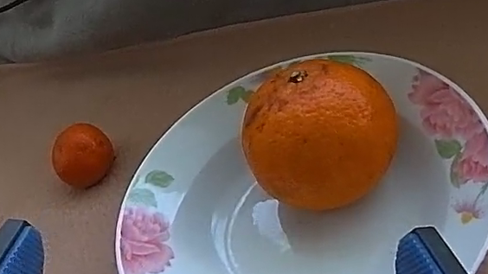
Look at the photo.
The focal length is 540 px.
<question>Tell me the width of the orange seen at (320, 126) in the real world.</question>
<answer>0.069 m</answer>
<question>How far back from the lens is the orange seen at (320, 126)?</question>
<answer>0.215 m</answer>
